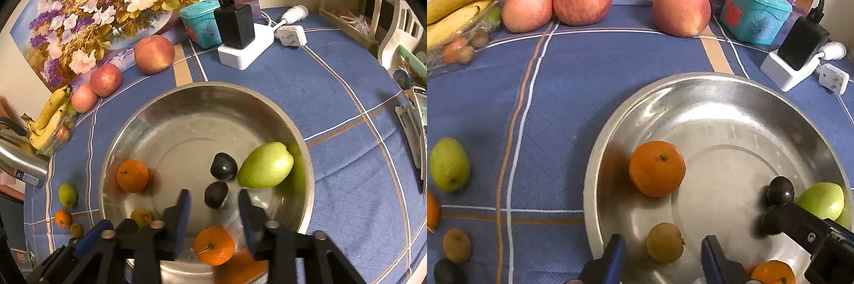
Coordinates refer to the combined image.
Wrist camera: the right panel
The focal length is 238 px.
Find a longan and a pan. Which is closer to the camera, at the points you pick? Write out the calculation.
Longan: at (665, 242), depth ≈ 14.6 cm
Pan: at (735, 88), depth ≈ 20.5 cm
Depths: 14.6 < 20.5
Answer: longan
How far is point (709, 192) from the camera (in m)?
0.186
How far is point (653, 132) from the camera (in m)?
0.191
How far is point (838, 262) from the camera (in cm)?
6.0
